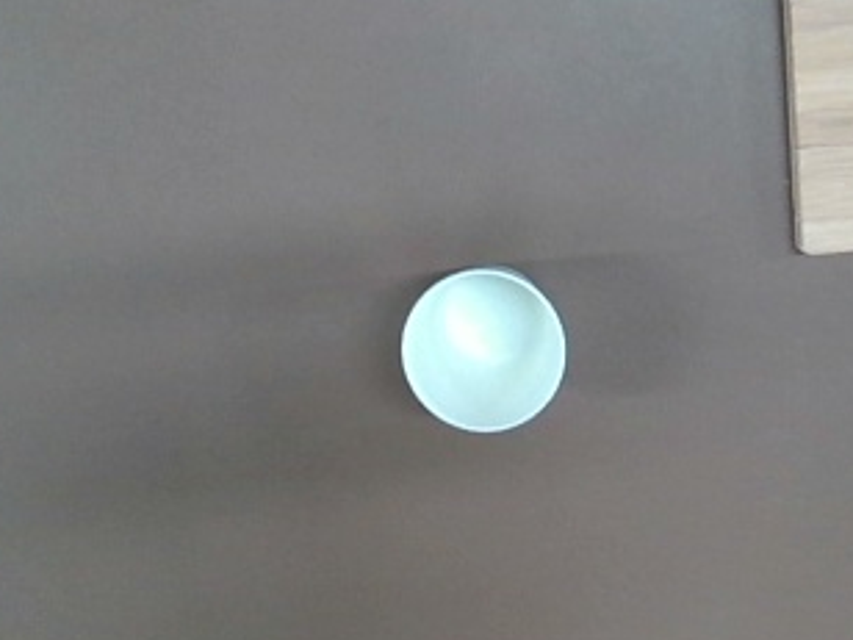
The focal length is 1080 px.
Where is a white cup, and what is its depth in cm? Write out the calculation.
Position in the image: (483, 350)
Edge pixels: (402, 349), (563, 349)
Size in pixels = 563 − 402 = 161 px
Actual size ≈ 7.8 cm
Depth = focal length × actual size ÷ size in pixels = 1080 × 7.8 ÷ 161 = 52.3 cm
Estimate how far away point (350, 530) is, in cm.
60.0
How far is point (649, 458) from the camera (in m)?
0.591
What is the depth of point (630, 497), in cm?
59.6
